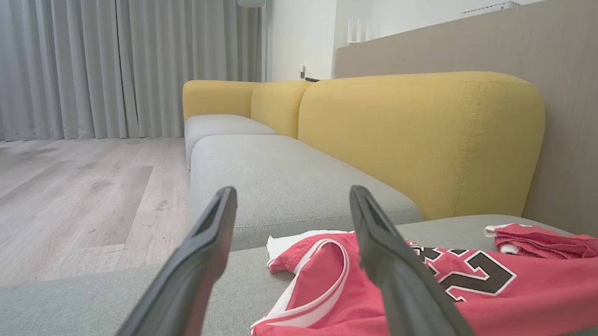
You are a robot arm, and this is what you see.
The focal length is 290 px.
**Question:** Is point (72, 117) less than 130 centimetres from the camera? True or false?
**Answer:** false

